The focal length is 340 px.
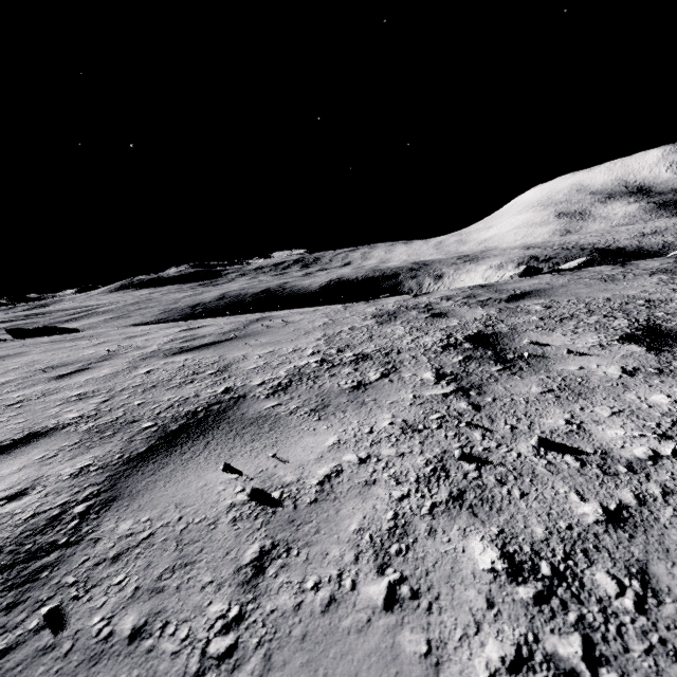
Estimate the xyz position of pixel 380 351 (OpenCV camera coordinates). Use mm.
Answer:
(346, 109, 2803)

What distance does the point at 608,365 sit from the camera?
1.89 metres

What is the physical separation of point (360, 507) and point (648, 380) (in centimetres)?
159

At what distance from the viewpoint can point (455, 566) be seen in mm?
823

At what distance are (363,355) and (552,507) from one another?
1.86m

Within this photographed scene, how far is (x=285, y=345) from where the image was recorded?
11.6ft

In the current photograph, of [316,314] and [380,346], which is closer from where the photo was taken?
[380,346]

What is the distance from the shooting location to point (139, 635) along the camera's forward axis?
763 millimetres

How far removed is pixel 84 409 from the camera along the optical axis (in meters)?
2.37

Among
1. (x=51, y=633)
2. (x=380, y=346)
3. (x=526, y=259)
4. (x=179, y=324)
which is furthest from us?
(x=526, y=259)

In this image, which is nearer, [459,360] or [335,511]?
[335,511]

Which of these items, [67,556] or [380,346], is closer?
[67,556]

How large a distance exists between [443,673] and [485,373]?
63.1 inches

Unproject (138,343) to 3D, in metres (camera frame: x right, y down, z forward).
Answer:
(-2.98, 0.07, 5.04)

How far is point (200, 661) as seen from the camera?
69cm

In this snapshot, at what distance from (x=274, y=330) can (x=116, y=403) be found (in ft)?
7.59

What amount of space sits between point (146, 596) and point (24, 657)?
0.24 m

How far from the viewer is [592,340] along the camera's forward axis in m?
2.36

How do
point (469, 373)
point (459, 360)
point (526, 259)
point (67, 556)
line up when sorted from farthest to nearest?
point (526, 259), point (459, 360), point (469, 373), point (67, 556)

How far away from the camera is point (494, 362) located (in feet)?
7.18

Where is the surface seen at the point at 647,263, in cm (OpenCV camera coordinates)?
(570, -137, 623)

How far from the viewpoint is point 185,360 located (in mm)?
3486

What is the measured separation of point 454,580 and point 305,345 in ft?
8.97
